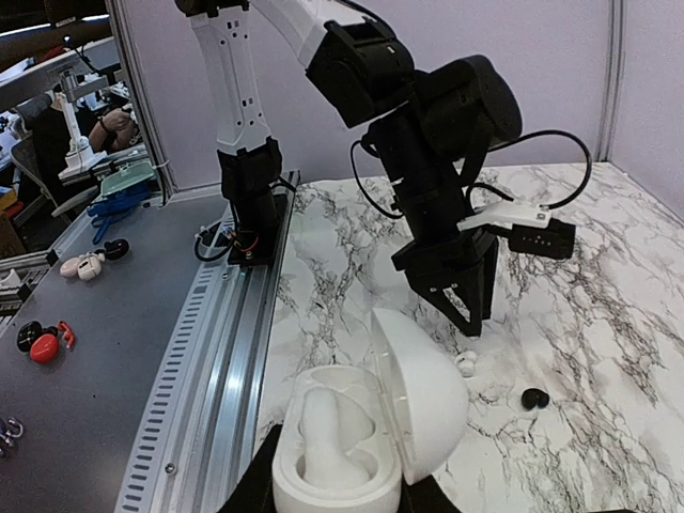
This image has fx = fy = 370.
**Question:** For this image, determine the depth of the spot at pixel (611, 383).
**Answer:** Seen from the camera, the spot at pixel (611, 383) lies at a depth of 27.4 cm.

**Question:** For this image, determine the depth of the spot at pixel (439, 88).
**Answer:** Seen from the camera, the spot at pixel (439, 88) lies at a depth of 24.1 cm.

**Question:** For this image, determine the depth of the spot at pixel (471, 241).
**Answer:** Seen from the camera, the spot at pixel (471, 241) lies at a depth of 27.8 cm.

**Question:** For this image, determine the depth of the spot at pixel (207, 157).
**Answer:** Seen from the camera, the spot at pixel (207, 157) lies at a depth of 73.4 cm.

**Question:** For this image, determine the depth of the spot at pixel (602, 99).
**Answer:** Seen from the camera, the spot at pixel (602, 99) lies at a depth of 64.4 cm.

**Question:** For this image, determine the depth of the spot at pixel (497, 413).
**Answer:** Seen from the camera, the spot at pixel (497, 413) lies at a depth of 28.2 cm.

